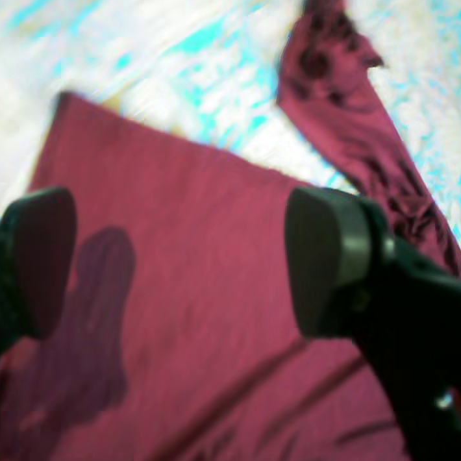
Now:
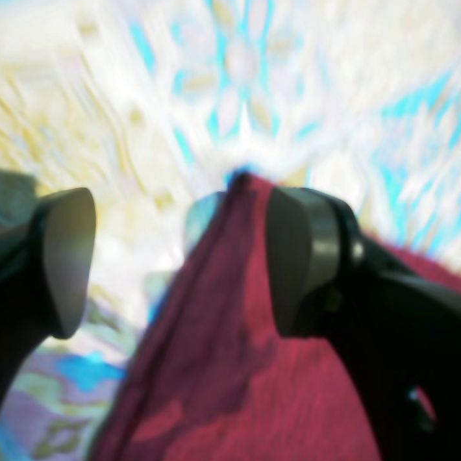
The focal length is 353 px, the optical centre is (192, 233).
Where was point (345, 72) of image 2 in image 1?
[143, 18]
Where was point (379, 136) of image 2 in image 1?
[178, 66]
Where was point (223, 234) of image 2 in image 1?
[63, 138]
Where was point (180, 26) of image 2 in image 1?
out of view
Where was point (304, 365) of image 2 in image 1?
[147, 232]
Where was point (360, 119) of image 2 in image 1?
[160, 53]
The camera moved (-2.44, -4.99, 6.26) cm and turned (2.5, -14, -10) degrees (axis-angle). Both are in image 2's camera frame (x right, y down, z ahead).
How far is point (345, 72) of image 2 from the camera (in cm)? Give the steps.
Same point in image 1: (143, 18)
Lens distortion: small
Without the rotation = (143, 18) rotated by (-2.5, 14, 10) degrees = (266, 39)
Disparity in x = 266 - 345 = -79 px
Pixels from centre = 266 - 192 = 74 px
Depth = (focal length * move right - pixels from centre * move ahead) / disparity = (353 * (-2.44) - 74 * 6.26) / (-79) = (-861.32 - 463.24) / (-79) = -1324.56 / (-79) = 16.8 cm
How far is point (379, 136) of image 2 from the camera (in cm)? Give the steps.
Same point in image 1: (178, 66)
Lens distortion: small
Without the rotation = (178, 66) rotated by (-2.5, 14, 10) degrees = (293, 87)
Disparity in x = 293 - 379 = -86 px
Pixels from centre = 293 - 192 = 101 px
Depth = (focal length * move right - pixels from centre * move ahead) / disparity = (353 * (-2.44) - 101 * 6.26) / (-86) = (-861.32 - 632.26) / (-86) = -1493.58 / (-86) = 17.4 cm
